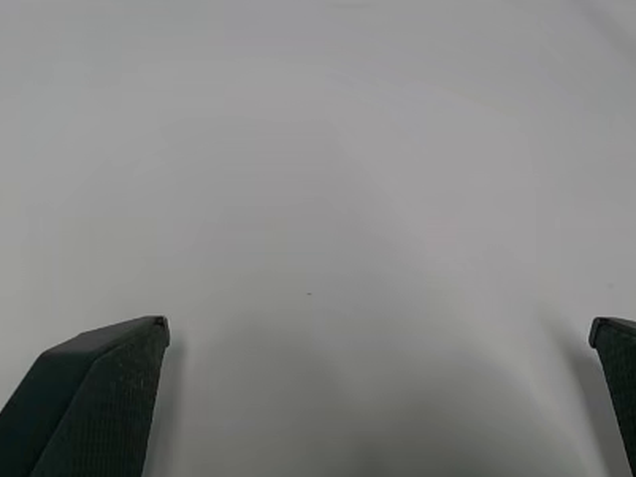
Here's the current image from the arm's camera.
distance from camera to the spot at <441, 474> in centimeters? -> 9.7 centimeters
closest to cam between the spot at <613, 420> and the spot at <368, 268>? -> The spot at <613, 420>
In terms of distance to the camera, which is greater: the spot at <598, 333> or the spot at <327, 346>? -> The spot at <327, 346>
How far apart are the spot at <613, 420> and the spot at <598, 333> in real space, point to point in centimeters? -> 2.3 centimeters
